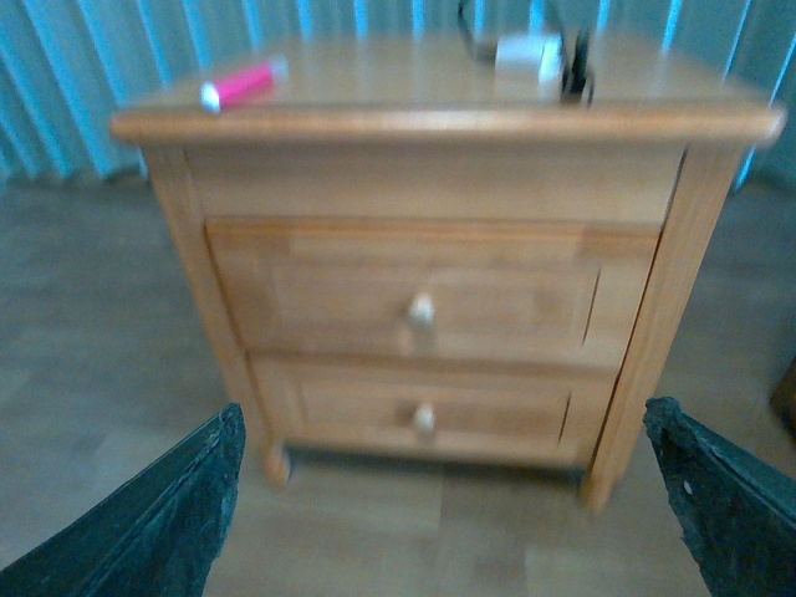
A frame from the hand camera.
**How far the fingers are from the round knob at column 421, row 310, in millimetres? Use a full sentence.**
The distance separating the round knob at column 421, row 310 from the fingertips is 343 mm.

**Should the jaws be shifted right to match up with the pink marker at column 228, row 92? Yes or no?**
No

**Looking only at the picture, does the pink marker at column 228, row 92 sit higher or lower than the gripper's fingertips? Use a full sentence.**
In the picture, the pink marker at column 228, row 92 appears higher than the gripper's fingertips.

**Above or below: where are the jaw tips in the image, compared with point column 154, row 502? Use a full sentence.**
In the image, the jaw tips are above point column 154, row 502.

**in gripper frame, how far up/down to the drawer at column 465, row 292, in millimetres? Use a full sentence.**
The up/down offset of the drawer at column 465, row 292 from the tool axis, in gripper coordinates, is 140 mm down.

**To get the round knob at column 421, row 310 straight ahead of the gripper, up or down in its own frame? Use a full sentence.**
For pointing at the round knob at column 421, row 310, the required vertical shift in the tool frame is down.

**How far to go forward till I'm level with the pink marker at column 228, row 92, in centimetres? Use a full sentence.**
Only counting the approach direction, the pink marker at column 228, row 92 is forward of the fingertip plane by 33.7 cm.

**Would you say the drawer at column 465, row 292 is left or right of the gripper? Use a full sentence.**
With respect to the fingers, the drawer at column 465, row 292 is located on the right.

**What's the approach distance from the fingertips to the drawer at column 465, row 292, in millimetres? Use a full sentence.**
Projected onto the approach axis, the distance from the fingertips to the drawer at column 465, row 292 comes to 308 mm.

